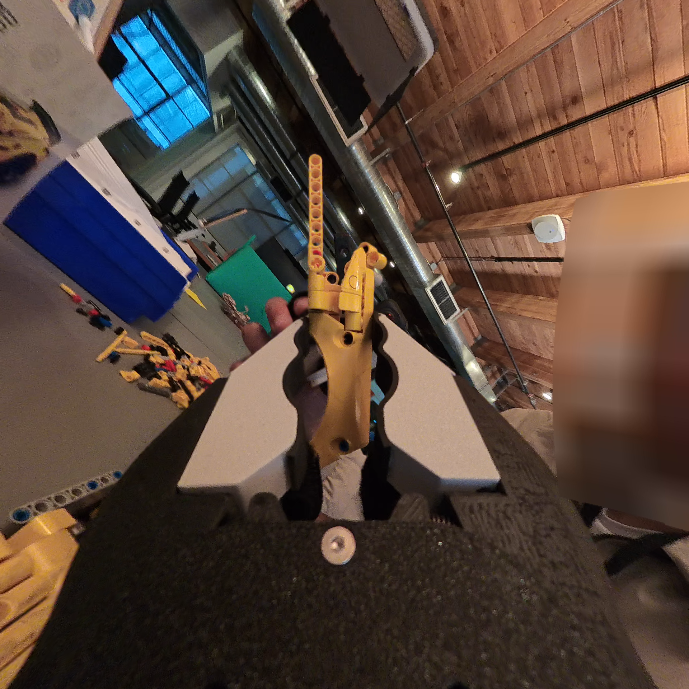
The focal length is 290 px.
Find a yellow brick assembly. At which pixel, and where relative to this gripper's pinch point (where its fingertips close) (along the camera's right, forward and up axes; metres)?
(345, 373), offset (0.000, -0.019, -0.028)

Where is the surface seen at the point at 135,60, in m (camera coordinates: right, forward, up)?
(-3.533, 4.894, 4.815)

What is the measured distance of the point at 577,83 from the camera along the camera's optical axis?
202.4 centimetres

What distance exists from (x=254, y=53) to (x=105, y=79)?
640.7 cm

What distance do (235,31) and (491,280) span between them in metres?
5.227

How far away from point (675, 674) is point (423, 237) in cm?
440.8

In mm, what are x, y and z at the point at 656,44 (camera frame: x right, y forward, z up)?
(1771, 1643, 1704)

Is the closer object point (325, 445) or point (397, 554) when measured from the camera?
point (397, 554)

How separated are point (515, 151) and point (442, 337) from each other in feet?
8.978

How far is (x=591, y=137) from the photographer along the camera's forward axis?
2.169 metres

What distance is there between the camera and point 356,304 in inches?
5.14

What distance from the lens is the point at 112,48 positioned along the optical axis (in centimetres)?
102.2

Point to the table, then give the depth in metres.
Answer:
(56, 373), 0.239 metres

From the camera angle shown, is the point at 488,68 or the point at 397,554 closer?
the point at 397,554

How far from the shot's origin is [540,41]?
1.734m

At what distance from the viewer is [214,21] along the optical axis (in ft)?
13.592

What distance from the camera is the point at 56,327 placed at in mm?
278

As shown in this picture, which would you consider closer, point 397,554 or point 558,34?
point 397,554

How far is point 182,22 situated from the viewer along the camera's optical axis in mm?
4046
